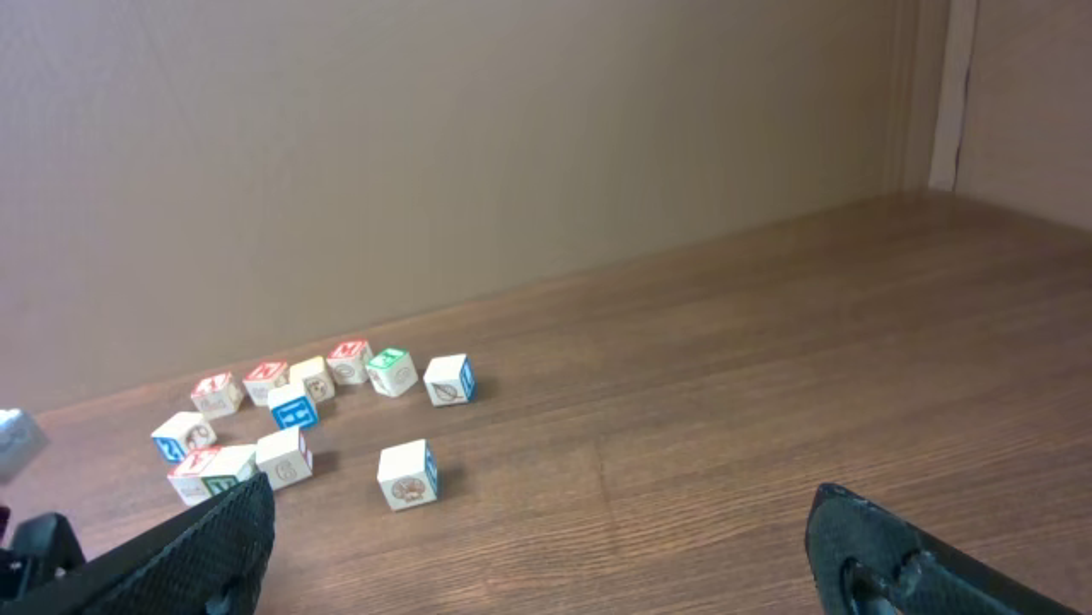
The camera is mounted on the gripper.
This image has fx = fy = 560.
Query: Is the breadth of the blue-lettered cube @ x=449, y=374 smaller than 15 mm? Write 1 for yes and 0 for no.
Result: 0
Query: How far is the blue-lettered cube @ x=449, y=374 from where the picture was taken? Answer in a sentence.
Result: The blue-lettered cube @ x=449, y=374 sits 444 mm from the camera.
